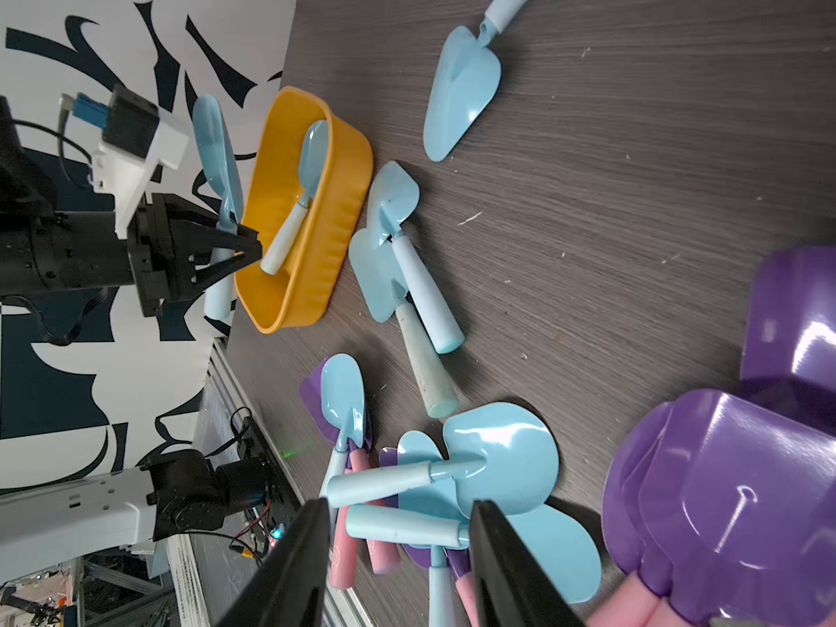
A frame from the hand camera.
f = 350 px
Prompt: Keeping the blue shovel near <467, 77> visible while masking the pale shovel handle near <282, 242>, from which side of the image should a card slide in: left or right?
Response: left

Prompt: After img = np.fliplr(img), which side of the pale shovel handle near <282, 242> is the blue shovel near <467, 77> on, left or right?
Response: left

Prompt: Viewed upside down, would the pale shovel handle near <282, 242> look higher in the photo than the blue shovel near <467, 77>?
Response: yes

